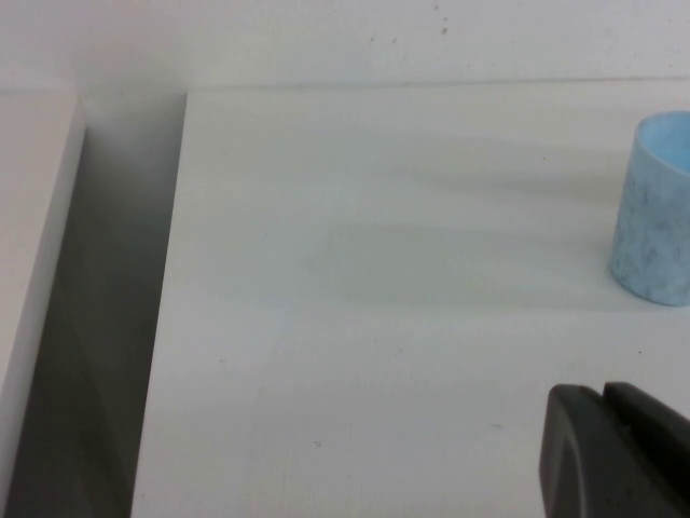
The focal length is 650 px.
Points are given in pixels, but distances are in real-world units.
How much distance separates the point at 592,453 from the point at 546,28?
0.544 meters

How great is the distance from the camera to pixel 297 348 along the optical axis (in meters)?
0.335

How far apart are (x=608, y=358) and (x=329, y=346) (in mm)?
144

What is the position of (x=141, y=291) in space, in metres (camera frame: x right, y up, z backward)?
(-0.206, -0.025, -0.677)

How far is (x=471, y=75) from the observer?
1.893ft

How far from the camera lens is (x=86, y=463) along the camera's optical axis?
32.04 inches

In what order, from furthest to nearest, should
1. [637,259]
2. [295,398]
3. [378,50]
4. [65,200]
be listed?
[378,50] → [65,200] → [637,259] → [295,398]

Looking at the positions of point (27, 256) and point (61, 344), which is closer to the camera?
point (27, 256)

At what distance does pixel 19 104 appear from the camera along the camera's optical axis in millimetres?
521

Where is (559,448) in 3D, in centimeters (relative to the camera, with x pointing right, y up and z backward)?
(3.4, -2.9, -10.4)

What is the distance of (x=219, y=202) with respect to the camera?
0.431 metres

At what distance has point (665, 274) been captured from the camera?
348mm

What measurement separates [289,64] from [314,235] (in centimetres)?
20.6

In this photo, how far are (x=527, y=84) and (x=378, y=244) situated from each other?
27.4 cm

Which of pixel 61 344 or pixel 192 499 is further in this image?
pixel 61 344

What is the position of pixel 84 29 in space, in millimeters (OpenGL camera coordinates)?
(-197, 183, -505)

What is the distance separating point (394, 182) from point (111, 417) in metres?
0.506

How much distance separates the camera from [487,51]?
0.565 metres

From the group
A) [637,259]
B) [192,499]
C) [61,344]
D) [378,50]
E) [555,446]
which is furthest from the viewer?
[61,344]

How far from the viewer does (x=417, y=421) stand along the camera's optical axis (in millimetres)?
304

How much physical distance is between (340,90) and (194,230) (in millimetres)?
222

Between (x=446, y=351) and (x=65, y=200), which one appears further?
(x=65, y=200)

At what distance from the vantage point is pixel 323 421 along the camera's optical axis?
0.990 ft
